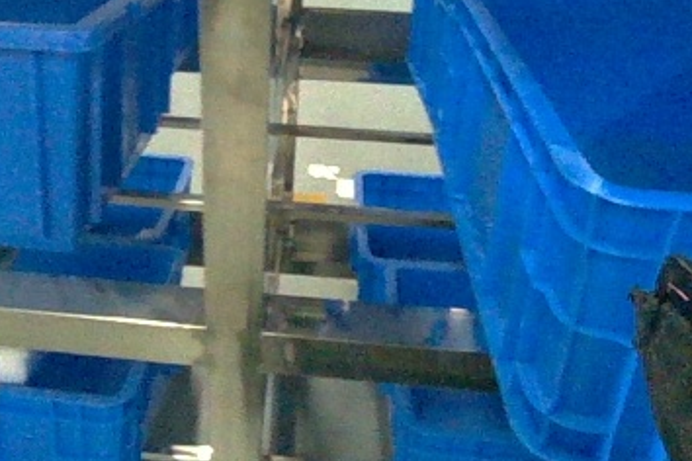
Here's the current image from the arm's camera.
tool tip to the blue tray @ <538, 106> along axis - 29.6 centimetres.
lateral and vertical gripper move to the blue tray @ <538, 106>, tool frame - Right by 14.8 centimetres / down by 14.1 centimetres.
